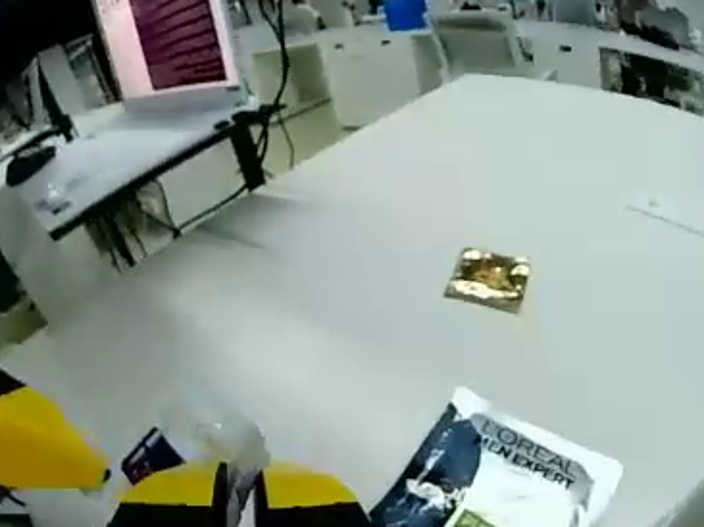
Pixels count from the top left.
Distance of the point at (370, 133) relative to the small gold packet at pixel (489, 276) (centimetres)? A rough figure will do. 42
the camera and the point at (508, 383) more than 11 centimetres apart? Yep.
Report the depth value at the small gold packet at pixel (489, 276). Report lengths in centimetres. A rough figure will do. 33
